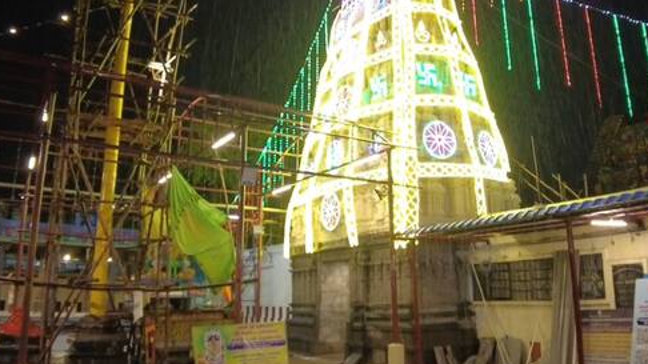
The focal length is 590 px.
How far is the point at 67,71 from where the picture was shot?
35.2 ft

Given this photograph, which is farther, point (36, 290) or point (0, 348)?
point (36, 290)

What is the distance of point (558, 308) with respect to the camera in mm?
13400

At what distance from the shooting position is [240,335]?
11.3 meters

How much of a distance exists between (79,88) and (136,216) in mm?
7718

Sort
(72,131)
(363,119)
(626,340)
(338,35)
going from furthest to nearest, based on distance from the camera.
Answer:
(338,35)
(363,119)
(72,131)
(626,340)

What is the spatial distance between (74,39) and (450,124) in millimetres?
10785

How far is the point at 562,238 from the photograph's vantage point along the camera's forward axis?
45.4 ft

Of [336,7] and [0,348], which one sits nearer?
[0,348]

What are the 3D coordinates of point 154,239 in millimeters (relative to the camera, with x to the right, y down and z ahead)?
(-4151, 1390, 14954)

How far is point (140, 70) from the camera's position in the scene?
20.2 metres

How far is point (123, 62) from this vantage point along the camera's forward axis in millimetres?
15521

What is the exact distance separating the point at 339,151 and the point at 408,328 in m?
6.17

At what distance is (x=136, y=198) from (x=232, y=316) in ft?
12.0

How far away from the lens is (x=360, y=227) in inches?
703

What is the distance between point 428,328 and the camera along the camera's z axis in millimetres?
15828

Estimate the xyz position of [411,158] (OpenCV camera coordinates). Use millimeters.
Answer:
(2561, -708, 17219)

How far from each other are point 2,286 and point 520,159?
26.5m

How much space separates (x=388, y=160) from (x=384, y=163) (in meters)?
1.98

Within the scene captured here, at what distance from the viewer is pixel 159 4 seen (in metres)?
16.1

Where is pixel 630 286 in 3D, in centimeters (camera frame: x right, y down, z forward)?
(651, 221, 1238)

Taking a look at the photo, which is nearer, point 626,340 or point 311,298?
point 626,340

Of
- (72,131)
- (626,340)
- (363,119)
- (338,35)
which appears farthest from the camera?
(338,35)
